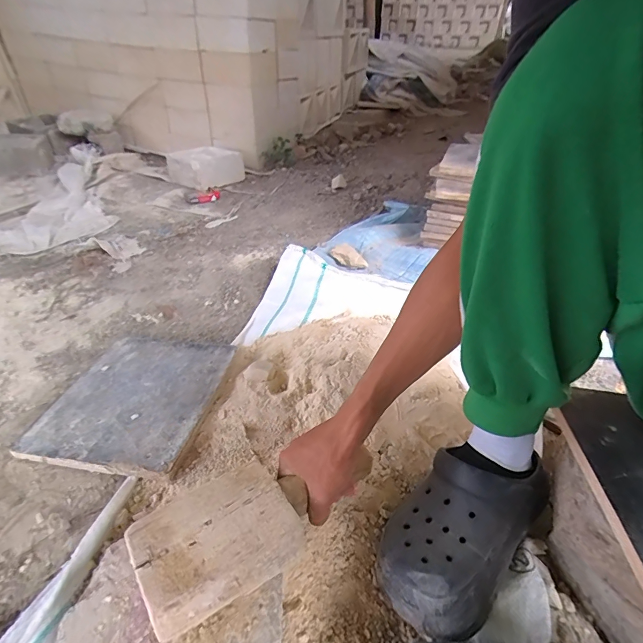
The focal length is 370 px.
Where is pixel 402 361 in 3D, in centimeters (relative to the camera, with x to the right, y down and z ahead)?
(8.6, 4.3, 39.8)

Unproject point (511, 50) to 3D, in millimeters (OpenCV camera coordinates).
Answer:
(126, -180, 248)

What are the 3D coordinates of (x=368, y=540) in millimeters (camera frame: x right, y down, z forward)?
(55, 257, 438)

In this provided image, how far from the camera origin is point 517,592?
1.267 feet

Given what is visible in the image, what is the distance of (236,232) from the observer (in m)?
1.06

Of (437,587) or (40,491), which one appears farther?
(40,491)

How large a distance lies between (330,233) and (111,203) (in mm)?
674

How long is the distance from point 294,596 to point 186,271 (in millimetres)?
708

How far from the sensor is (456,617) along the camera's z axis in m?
0.33

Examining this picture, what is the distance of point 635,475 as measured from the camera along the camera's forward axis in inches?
15.03

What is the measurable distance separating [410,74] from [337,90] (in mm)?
622

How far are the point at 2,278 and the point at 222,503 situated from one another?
76.5cm

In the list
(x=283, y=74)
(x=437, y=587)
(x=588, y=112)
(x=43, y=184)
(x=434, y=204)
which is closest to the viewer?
(x=588, y=112)

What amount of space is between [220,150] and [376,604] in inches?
57.66

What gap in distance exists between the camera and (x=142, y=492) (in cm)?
47.2

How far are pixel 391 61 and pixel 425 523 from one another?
110.12 inches

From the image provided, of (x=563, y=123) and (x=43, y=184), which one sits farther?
(x=43, y=184)

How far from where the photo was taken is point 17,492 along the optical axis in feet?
1.58

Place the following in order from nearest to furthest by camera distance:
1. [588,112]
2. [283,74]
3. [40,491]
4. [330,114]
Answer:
[588,112], [40,491], [283,74], [330,114]

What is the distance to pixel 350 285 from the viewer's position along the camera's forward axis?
81.5 centimetres

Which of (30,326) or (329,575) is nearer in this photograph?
(329,575)

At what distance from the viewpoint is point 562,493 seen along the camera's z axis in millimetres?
410

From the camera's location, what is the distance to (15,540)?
439 millimetres
